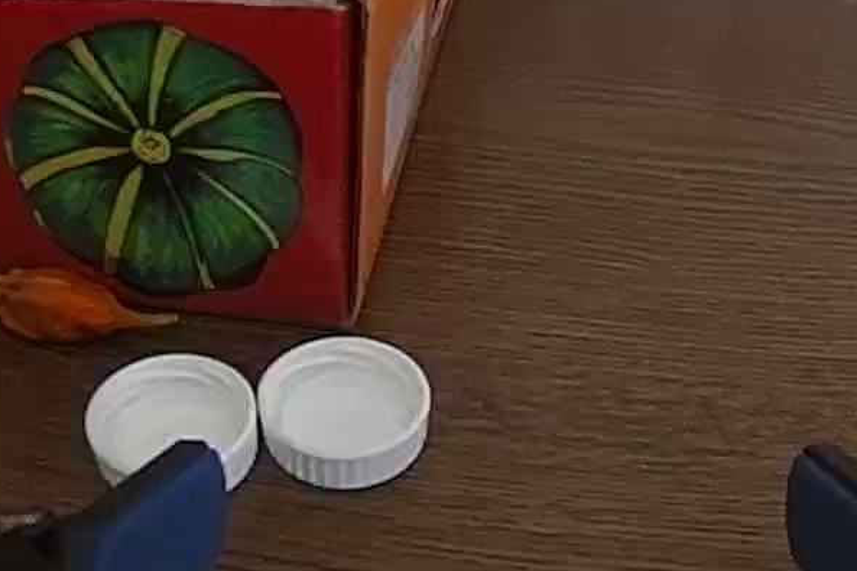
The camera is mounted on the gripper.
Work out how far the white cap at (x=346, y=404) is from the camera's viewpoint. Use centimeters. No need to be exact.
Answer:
About 18 centimeters.
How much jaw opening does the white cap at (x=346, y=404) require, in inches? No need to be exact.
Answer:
Maybe 1 inch.
